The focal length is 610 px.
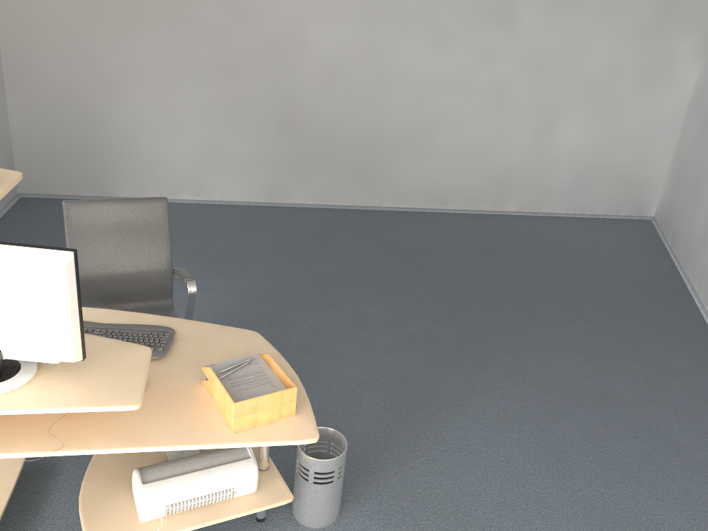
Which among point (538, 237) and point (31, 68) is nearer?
point (31, 68)

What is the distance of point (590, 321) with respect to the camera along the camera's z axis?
15.3 feet

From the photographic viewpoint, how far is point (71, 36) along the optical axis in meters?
5.44

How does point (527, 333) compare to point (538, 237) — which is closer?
point (527, 333)

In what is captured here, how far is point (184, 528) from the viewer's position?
7.16 ft

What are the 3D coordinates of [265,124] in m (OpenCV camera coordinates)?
(-0.88, -1.40, 6.07)

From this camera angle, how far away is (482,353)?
13.3 ft

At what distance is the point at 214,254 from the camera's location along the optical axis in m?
5.10

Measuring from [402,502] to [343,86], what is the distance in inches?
172

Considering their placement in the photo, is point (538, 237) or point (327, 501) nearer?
point (327, 501)

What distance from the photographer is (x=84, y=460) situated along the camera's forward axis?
9.24ft

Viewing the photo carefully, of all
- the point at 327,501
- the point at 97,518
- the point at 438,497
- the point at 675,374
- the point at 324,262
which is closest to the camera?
the point at 97,518

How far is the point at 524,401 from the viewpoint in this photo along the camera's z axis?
11.8ft

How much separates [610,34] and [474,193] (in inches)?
83.3

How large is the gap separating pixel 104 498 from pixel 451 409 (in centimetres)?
189

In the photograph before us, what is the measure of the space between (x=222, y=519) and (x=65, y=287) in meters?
1.04

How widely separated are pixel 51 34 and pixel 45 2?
0.86 ft

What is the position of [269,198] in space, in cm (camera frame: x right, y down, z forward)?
(-88, -70, 639)

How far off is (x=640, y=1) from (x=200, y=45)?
14.6 feet

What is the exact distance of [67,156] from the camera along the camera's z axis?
5849mm

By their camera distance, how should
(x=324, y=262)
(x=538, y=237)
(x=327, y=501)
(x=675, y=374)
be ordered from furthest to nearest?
(x=538, y=237) > (x=324, y=262) > (x=675, y=374) > (x=327, y=501)

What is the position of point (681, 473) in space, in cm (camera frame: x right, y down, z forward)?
(168, 107, 315)

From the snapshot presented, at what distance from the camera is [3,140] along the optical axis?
5.50 meters
